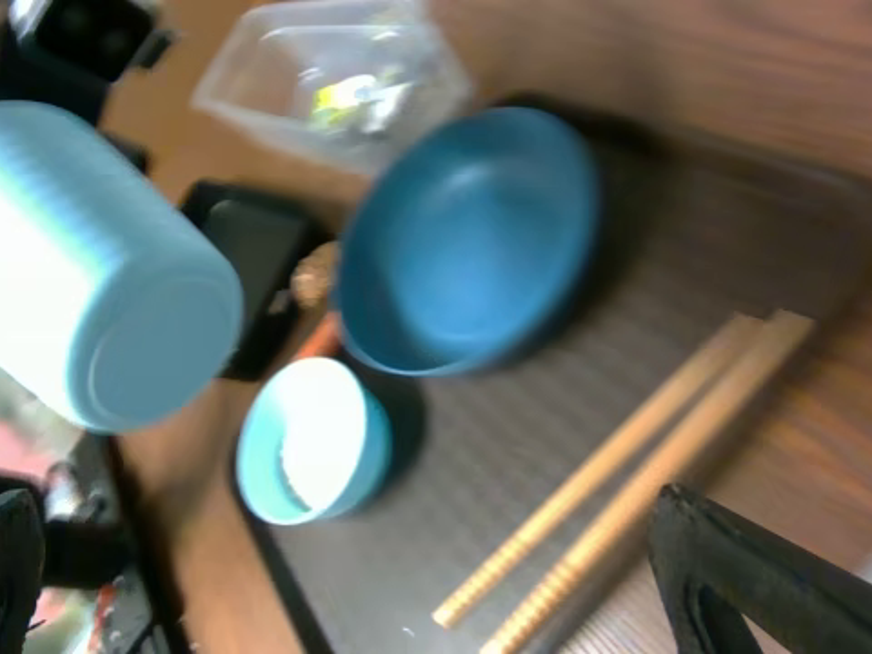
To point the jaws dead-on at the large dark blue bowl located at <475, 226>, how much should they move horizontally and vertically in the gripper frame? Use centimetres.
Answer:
Go 9.1 centimetres to the right and 4.6 centimetres down.
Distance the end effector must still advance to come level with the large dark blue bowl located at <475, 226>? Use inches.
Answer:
About 14.4 inches.
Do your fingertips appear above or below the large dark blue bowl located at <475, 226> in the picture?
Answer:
In the picture, the fingertips are below the large dark blue bowl located at <475, 226>.
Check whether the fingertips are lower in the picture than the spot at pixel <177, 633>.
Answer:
No.
